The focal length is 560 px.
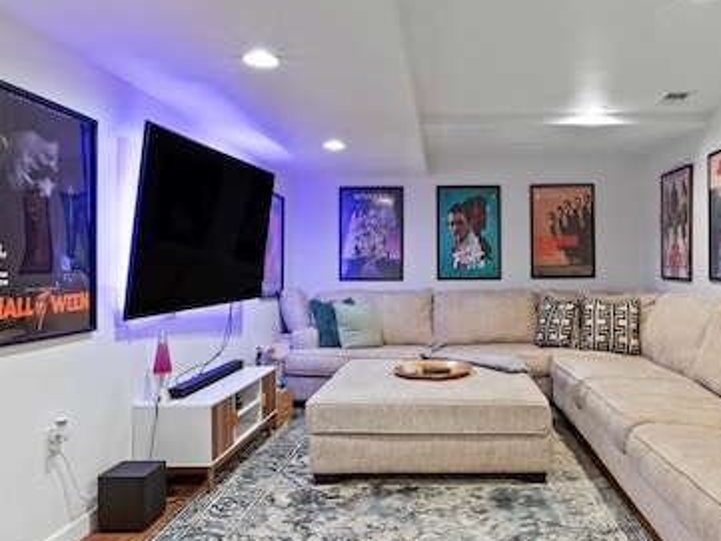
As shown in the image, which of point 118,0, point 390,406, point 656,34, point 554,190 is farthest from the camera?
point 554,190

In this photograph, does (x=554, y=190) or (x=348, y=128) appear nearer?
(x=348, y=128)

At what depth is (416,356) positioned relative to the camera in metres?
4.67

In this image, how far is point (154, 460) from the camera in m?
3.09

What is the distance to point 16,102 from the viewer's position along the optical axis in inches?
90.6

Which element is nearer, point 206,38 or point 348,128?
point 206,38

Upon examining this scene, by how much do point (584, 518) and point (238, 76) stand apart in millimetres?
2661

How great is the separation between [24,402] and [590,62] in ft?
9.99

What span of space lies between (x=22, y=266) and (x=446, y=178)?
3991 millimetres

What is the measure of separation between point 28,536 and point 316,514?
3.69 feet

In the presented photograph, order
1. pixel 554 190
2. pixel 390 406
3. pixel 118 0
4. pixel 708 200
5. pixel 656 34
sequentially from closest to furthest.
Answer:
1. pixel 118 0
2. pixel 656 34
3. pixel 390 406
4. pixel 708 200
5. pixel 554 190

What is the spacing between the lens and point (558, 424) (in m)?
4.12

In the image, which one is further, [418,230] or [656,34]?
[418,230]

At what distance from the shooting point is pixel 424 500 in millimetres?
2808

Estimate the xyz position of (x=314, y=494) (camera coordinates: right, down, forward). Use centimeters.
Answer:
(-22, 116, 298)

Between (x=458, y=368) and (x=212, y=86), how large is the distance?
2.15 metres

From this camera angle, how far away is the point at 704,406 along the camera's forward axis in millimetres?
2554

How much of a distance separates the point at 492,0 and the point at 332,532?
7.81 feet

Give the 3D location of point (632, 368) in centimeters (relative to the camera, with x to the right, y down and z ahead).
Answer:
(184, 66, 355)

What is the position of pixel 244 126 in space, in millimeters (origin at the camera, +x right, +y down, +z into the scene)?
(-732, -953, 3911)

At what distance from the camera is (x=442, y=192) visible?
5.60 m

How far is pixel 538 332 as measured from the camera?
483 cm

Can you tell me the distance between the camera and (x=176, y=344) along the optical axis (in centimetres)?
357
